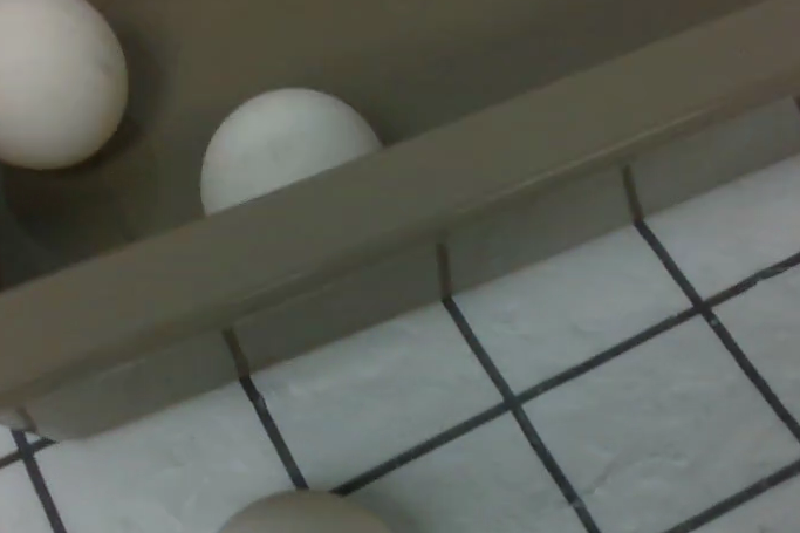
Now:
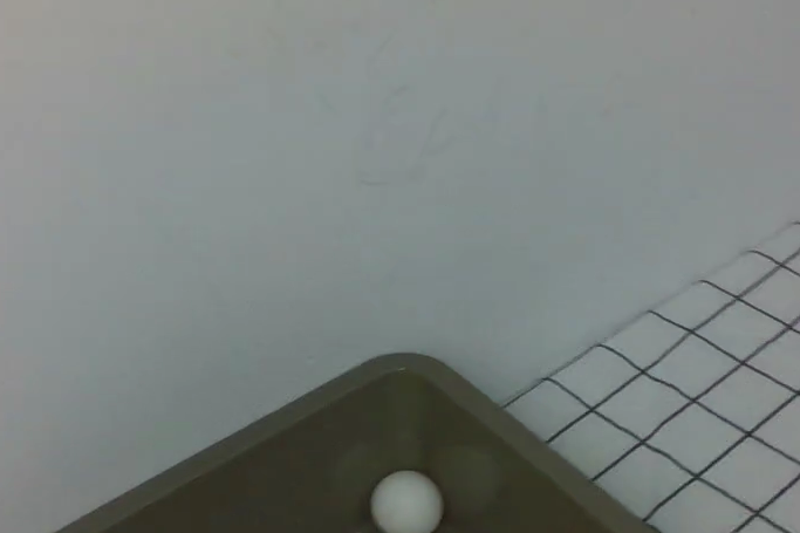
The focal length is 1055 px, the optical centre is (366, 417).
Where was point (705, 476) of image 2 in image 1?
out of view
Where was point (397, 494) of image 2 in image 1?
out of view
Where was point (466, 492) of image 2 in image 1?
out of view
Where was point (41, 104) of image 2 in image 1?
out of view
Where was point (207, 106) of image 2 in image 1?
out of view
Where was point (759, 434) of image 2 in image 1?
out of view
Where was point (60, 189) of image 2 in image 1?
out of view
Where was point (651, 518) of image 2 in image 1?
out of view
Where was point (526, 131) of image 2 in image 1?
out of view
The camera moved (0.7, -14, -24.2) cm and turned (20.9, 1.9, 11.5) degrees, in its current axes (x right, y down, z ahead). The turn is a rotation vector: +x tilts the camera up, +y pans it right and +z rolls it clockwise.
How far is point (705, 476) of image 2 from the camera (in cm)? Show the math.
Same point in image 1: out of view, so can't triangulate
Estimated depth ≈ 61.5 cm
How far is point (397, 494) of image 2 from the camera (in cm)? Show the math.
Same point in image 1: out of view, so can't triangulate
Estimated depth ≈ 58.8 cm
